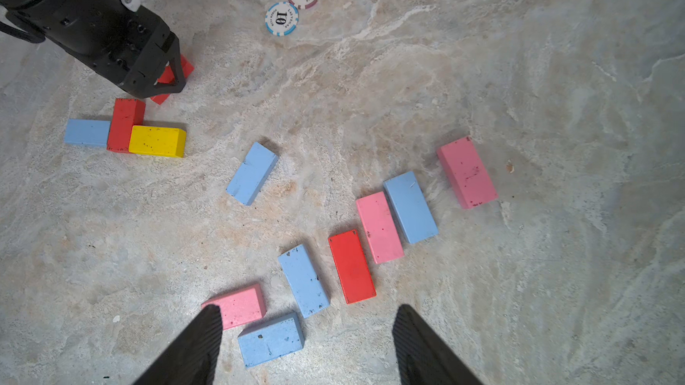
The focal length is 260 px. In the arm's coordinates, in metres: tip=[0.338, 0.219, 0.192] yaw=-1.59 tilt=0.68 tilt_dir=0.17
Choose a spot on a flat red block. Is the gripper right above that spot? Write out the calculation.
Flat red block: pixel (351, 266)
Going straight down, the gripper lands at: (331, 257)
Gap right in the picture ≈ 0.020 m
Gap up in the picture ≈ -0.008 m
Picture right, in the arm's axes = (cos(yaw), sin(yaw)) = (cos(-1.59), sin(-1.59)) = (-0.019, -1.000)
Picture up, in the arm's axes = (-sin(yaw), cos(yaw)) = (1.000, -0.019)
Move = gap right × picture right + gap up × picture up = 0.020 × (-0.019, -1.000) + (-0.008) × (1.000, -0.019) = (-0.008, -0.020) m
Goal = tip + move = (0.338, 0.219) + (-0.008, -0.020) = (0.330, 0.199) m
Distance to move = √((-0.008)² + (-0.020)²) = 0.022 m
Lined up (within 0.02 m)? 0.022 ≥ 0.02, so no
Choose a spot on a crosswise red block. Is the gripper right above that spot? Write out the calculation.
Crosswise red block: pixel (124, 124)
Going straight down, the gripper lands at: (331, 257)
Gap right in the picture ≈ -0.242 m
Gap up in the picture ≈ 0.136 m
Picture right, in the arm's axes = (cos(yaw), sin(yaw)) = (cos(-1.59), sin(-1.59)) = (-0.019, -1.000)
Picture up, in the arm's axes = (-sin(yaw), cos(yaw)) = (1.000, -0.019)
Move = gap right × picture right + gap up × picture up = -0.242 × (-0.019, -1.000) + 0.136 × (1.000, -0.019) = (0.141, 0.239) m
Goal = tip + move = (0.338, 0.219) + (0.141, 0.239) = (0.479, 0.458) m
Distance to move = √(0.141² + 0.239²) = 0.277 m
Lined up (within 0.02 m)? 0.277 ≥ 0.02, so no
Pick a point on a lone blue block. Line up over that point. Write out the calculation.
Lone blue block: pixel (252, 173)
Going straight down, the gripper lands at: (331, 257)
Gap right in the picture ≈ -0.083 m
Gap up in the picture ≈ 0.077 m
Picture right, in the arm's axes = (cos(yaw), sin(yaw)) = (cos(-1.59), sin(-1.59)) = (-0.019, -1.000)
Picture up, in the arm's axes = (-sin(yaw), cos(yaw)) = (1.000, -0.019)
Move = gap right × picture right + gap up × picture up = -0.083 × (-0.019, -1.000) + 0.077 × (1.000, -0.019) = (0.079, 0.082) m
Goal = tip + move = (0.338, 0.219) + (0.079, 0.082) = (0.417, 0.301) m
Distance to move = √(0.079² + 0.082²) = 0.114 m
Lined up to begin with (within 0.02 m)? 0.114 ≥ 0.02, so no
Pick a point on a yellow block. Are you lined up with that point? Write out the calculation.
Yellow block: pixel (157, 141)
Going straight down, the gripper lands at: (331, 257)
Gap right in the picture ≈ -0.197 m
Gap up in the picture ≈ 0.114 m
Picture right, in the arm's axes = (cos(yaw), sin(yaw)) = (cos(-1.59), sin(-1.59)) = (-0.019, -1.000)
Picture up, in the arm's axes = (-sin(yaw), cos(yaw)) = (1.000, -0.019)
Move = gap right × picture right + gap up × picture up = -0.197 × (-0.019, -1.000) + 0.114 × (1.000, -0.019) = (0.118, 0.195) m
Goal = tip + move = (0.338, 0.219) + (0.118, 0.195) = (0.456, 0.414) m
Distance to move = √(0.118² + 0.195²) = 0.228 m
Lined up (within 0.02 m)? 0.228 ≥ 0.02, so no
